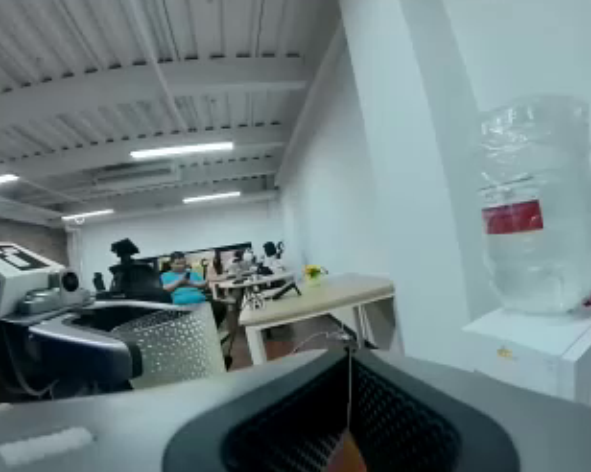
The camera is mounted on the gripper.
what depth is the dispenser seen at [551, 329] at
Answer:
Around 0.44 metres.
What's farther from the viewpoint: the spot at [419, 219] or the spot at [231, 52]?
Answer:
The farther one is the spot at [231, 52].
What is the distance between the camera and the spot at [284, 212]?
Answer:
Depth: 4.46 metres.
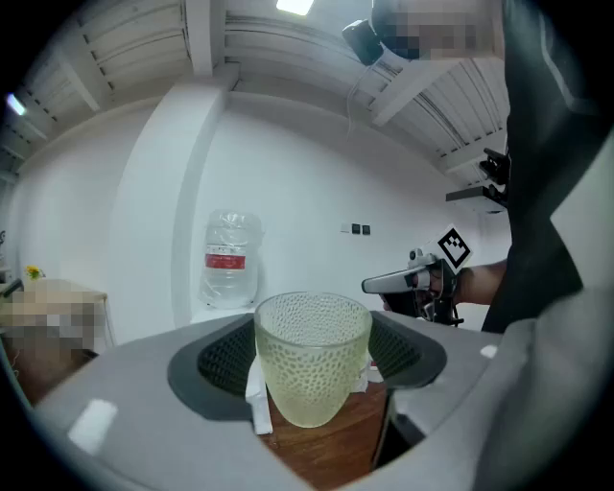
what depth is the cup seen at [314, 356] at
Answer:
Around 0.06 metres.
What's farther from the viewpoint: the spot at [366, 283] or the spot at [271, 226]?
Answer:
The farther one is the spot at [271, 226].
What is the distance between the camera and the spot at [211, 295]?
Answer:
Depth: 0.51 metres.
